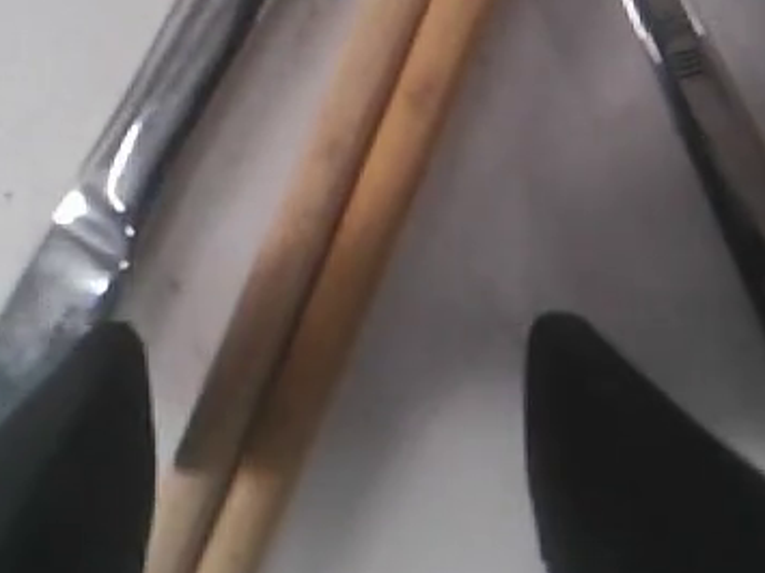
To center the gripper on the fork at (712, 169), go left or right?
Right
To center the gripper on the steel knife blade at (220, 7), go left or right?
Left
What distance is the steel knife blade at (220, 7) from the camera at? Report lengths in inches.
5.3 inches
